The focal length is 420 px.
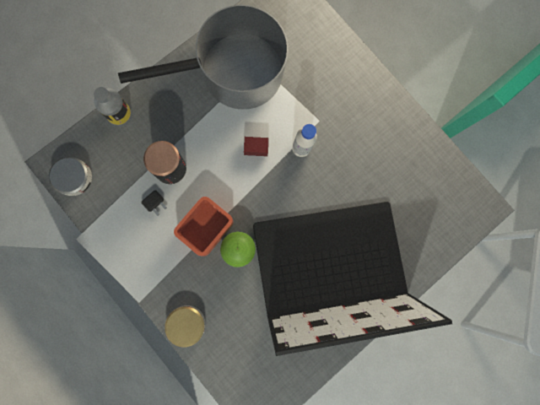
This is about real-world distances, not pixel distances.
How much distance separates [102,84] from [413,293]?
63.68 inches

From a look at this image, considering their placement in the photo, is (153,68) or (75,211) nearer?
(153,68)

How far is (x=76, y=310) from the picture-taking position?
55.79 inches

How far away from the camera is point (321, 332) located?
80.9 centimetres

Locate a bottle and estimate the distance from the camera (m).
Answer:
(305,140), 0.897 m

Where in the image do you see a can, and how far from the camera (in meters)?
(164, 162), 0.880 meters

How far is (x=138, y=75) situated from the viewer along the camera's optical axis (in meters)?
0.88

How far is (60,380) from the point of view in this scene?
1.05 metres

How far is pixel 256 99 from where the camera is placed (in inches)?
37.82

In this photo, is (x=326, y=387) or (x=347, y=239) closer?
(x=347, y=239)

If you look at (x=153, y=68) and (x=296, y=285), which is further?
(x=296, y=285)

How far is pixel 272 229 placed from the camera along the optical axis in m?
0.97

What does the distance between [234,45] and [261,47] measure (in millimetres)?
66

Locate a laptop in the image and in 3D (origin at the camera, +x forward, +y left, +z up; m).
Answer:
[337, 279], at (0.964, -0.152, -0.175)

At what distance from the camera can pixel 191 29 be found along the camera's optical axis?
1.97m

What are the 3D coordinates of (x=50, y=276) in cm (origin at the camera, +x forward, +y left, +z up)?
(143.0, 74.0, -24.9)

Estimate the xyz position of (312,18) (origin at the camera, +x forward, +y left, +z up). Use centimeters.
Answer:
(105.9, -10.6, 45.8)

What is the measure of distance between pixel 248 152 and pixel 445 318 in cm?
53.3

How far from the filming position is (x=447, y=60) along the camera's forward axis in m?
2.02

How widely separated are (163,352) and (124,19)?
1501mm

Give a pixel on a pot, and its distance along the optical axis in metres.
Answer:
(233, 57), 1.029 metres
